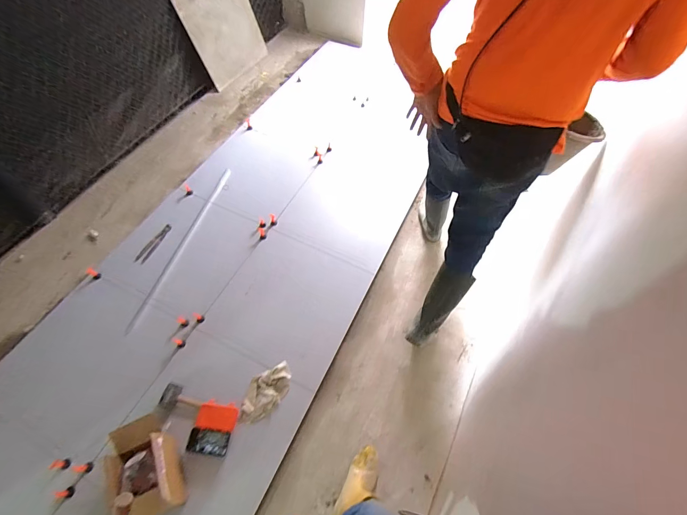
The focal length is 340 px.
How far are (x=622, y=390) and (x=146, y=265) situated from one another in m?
1.781

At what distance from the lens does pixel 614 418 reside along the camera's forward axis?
0.552 metres

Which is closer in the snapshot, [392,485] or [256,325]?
[392,485]

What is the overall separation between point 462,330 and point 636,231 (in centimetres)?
86.7

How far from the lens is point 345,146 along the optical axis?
2.031m

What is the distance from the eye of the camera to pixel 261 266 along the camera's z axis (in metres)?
1.653

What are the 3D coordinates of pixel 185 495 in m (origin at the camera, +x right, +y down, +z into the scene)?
(-0.534, 0.805, 1.144)

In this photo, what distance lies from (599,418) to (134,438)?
139.4 centimetres

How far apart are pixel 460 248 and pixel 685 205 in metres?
0.667

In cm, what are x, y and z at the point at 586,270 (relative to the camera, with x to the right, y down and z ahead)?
(62.0, 3.2, 85.1)

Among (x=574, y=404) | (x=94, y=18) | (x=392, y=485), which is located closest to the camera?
(x=574, y=404)

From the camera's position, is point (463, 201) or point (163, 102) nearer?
point (463, 201)

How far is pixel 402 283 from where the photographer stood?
1.641m

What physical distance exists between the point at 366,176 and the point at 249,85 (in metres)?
1.162

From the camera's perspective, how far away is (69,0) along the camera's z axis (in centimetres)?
160.6

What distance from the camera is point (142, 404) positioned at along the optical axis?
1305 mm

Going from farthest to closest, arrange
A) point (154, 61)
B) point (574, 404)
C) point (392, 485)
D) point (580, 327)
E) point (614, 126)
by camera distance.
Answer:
1. point (154, 61)
2. point (392, 485)
3. point (614, 126)
4. point (580, 327)
5. point (574, 404)

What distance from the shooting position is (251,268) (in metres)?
1.637

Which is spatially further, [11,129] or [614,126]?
[11,129]

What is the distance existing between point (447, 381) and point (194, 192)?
158.0 cm

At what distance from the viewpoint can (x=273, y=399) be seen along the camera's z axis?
1318mm

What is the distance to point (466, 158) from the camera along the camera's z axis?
984mm

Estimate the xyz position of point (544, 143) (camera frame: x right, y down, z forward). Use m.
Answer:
(0.539, -0.306, 0.892)
